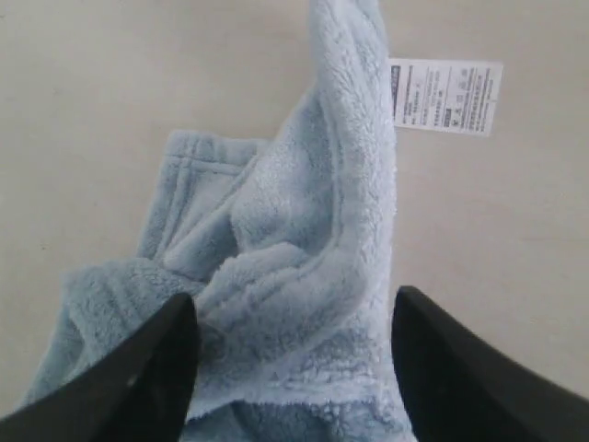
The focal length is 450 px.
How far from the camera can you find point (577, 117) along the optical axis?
173 millimetres

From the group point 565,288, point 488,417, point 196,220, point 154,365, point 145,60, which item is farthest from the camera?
point 145,60

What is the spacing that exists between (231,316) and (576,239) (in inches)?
4.82

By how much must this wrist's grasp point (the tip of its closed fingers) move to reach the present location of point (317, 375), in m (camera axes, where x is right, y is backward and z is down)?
(0.008, -0.012, 0.018)

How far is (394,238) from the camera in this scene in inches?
7.36

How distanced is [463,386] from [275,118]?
0.170m

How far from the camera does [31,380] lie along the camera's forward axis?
9.39 inches

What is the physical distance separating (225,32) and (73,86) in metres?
0.113

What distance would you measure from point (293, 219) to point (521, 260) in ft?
0.276

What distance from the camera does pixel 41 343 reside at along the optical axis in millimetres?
243

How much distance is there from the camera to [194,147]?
234 millimetres

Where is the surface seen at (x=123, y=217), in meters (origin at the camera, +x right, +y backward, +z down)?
(-0.091, -0.247, 0.008)

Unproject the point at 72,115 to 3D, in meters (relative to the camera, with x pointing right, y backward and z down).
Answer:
(-0.141, -0.292, -0.056)

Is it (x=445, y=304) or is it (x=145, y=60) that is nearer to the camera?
(x=445, y=304)

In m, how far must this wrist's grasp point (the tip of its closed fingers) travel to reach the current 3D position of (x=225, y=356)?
0.022

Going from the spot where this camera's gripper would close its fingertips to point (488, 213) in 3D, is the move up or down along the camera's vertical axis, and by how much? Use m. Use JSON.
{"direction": "up", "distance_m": 0.028}

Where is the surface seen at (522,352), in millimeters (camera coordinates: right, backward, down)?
(78, -156, 51)

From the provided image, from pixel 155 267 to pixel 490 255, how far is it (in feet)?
0.426

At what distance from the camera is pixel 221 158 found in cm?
22.5

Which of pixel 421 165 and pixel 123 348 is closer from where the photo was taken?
pixel 123 348

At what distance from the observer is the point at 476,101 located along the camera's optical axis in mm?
191

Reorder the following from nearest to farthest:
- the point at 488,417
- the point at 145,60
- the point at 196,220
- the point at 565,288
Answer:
the point at 488,417
the point at 565,288
the point at 196,220
the point at 145,60

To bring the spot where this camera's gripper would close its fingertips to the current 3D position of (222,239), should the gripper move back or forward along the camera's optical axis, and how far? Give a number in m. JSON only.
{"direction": "forward", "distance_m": 0.058}

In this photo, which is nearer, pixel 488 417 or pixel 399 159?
pixel 488 417

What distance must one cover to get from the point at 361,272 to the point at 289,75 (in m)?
0.134

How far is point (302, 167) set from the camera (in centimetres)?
16.8

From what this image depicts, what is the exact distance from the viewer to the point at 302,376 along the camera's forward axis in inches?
5.17
